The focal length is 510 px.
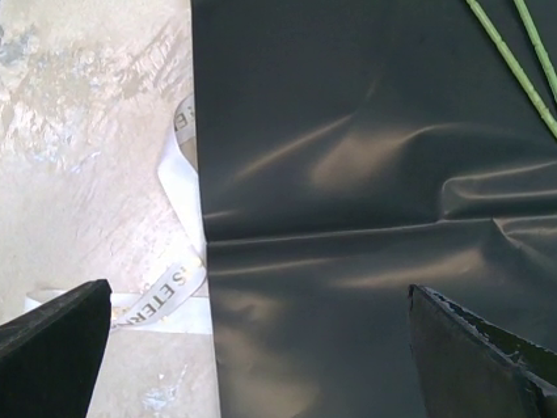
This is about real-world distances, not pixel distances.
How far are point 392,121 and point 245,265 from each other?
136 mm

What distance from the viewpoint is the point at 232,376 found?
0.345 meters

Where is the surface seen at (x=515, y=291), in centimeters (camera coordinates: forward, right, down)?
(32.8, 15.4, 5.4)

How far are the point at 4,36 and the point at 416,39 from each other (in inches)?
11.18

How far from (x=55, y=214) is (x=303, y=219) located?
6.82 inches

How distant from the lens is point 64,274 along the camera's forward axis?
358 millimetres

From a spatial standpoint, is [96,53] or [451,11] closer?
[451,11]

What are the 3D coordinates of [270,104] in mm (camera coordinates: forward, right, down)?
(339, -5, -70)

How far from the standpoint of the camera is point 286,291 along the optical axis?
34.1 centimetres

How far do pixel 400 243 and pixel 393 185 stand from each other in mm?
38

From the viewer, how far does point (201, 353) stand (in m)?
0.350

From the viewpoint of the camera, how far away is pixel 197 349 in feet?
1.149

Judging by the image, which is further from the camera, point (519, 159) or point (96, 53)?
point (96, 53)

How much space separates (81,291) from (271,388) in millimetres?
237

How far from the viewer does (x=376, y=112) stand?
1.094 ft

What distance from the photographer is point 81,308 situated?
126 mm

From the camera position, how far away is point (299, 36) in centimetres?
33.8

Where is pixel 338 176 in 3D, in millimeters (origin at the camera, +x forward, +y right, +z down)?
(336, 40, -22)

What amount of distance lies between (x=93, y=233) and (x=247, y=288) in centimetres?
11.4

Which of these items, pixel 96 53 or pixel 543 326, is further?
pixel 96 53

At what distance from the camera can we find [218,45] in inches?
13.51
